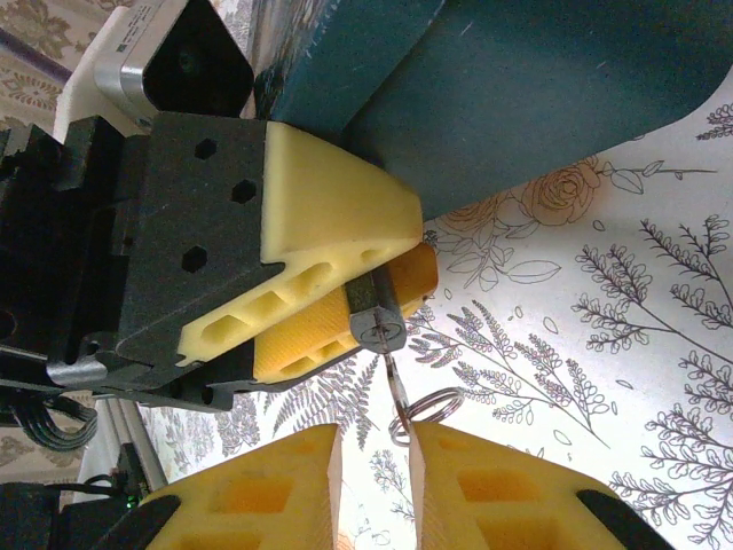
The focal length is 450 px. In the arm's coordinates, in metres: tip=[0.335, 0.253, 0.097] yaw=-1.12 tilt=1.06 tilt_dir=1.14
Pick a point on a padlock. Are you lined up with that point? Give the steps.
Padlock: pixel (376, 315)
Going straight down, the gripper lands at: (564, 430)
Gap right in the picture ≈ 0.001 m
Gap up in the picture ≈ 0.027 m
Picture right, in the arm's axes = (cos(yaw), sin(yaw)) = (cos(-1.12), sin(-1.12)) = (0.436, -0.900)
Picture up, in the arm's axes = (-sin(yaw), cos(yaw)) = (0.900, 0.436)
Move = gap right × picture right + gap up × picture up = 0.001 × (0.436, -0.900) + 0.027 × (0.900, 0.436) = (0.025, 0.011) m
New position = tip + move = (0.335, 0.253) + (0.025, 0.011) = (0.360, 0.264) m
Distance to move = √(0.025² + 0.011²) = 0.027 m
Lined up (within 0.02 m)? 0.027 ≥ 0.02, so no
